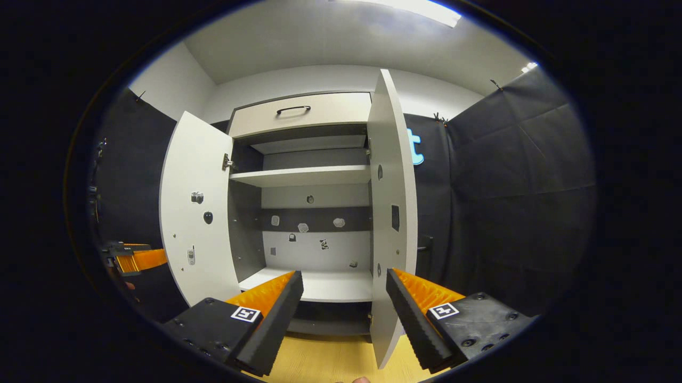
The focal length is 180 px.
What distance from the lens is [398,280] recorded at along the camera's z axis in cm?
11.5

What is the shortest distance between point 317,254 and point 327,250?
2.05 inches

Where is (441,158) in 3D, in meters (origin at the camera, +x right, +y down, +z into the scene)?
(0.680, -0.286, 0.994)

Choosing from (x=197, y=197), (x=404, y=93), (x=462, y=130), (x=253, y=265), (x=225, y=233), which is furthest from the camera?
(x=404, y=93)

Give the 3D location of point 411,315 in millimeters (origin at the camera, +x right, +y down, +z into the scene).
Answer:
(41, 79, 70)

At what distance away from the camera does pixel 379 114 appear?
0.30 m

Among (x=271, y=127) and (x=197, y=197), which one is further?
(x=271, y=127)

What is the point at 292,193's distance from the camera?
0.76m

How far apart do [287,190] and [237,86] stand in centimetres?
139.7

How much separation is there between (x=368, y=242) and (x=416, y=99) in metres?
1.25

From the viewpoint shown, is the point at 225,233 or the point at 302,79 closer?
the point at 225,233

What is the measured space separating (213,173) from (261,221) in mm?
408

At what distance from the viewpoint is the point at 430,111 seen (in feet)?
3.44

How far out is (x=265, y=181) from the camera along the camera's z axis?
1.995 feet

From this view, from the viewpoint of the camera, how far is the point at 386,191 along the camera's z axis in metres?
0.30

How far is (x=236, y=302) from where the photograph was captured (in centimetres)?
7.2

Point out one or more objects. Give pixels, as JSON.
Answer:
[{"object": "wood floor", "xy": [319, 361]}, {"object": "strip light", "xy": [426, 8]}]

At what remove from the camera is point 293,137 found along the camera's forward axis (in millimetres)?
544
